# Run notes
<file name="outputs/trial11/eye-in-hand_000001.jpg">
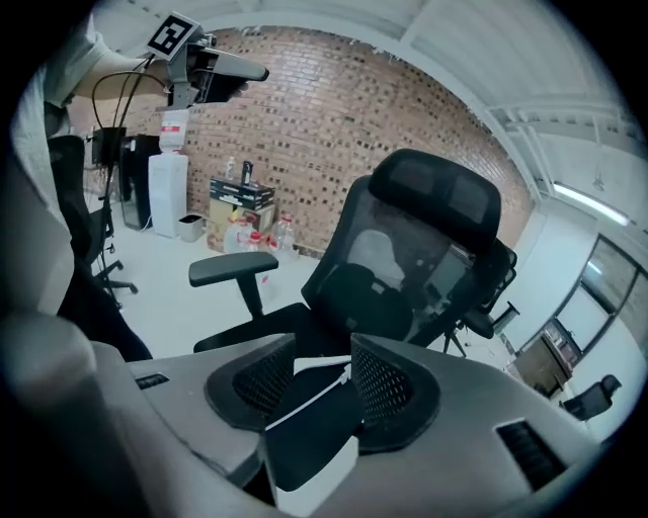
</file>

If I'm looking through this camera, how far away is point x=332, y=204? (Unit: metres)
2.42 m
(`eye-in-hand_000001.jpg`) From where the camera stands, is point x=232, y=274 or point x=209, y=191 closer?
point x=232, y=274
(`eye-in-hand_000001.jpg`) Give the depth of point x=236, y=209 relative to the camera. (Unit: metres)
1.78 m
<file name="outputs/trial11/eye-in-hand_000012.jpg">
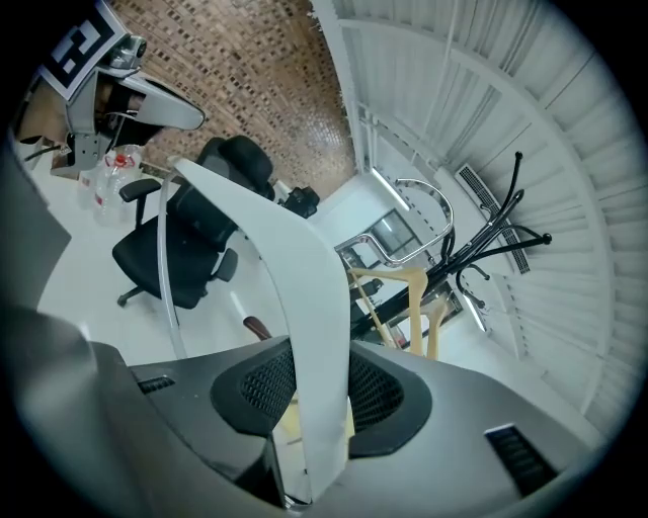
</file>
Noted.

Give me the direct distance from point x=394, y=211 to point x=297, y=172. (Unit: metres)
4.19 m
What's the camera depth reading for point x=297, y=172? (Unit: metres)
4.16 m
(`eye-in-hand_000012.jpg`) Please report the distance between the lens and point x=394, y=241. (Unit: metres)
6.06 m
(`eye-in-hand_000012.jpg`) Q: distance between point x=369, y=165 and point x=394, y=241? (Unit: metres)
3.25 m
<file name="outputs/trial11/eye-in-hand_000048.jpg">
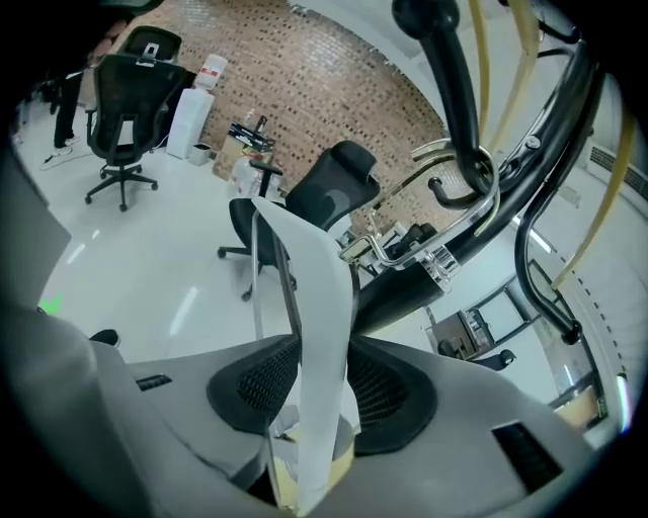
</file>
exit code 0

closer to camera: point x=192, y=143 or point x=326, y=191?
point x=326, y=191
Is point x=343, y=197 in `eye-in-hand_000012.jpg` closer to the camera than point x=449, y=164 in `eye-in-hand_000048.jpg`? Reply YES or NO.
NO
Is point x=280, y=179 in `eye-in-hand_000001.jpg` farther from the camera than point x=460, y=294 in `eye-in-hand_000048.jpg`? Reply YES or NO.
NO
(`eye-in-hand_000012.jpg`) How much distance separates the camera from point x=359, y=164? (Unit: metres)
5.24 m
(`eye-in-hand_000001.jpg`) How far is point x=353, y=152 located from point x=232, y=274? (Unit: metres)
2.35 m
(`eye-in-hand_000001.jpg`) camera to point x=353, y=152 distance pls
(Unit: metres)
1.99 m
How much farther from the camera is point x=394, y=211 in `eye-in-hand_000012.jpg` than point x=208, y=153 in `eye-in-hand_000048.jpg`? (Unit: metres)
3.60 m
